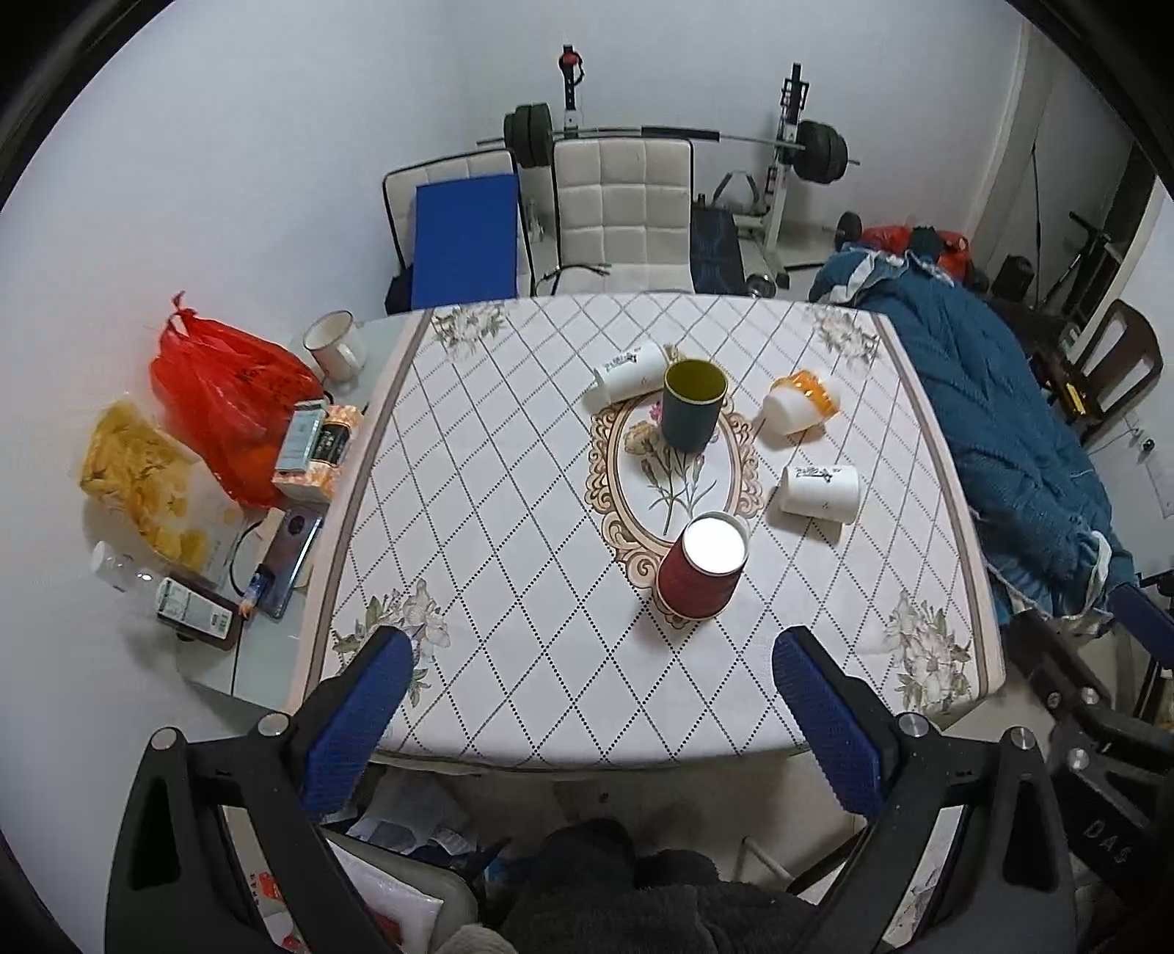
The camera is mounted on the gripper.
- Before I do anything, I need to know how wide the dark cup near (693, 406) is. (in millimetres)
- 67 mm
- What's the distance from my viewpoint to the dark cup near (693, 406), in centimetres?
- 47.5 cm
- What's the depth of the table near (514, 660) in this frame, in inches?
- 17.8 in
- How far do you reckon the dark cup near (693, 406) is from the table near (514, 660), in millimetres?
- 334 mm
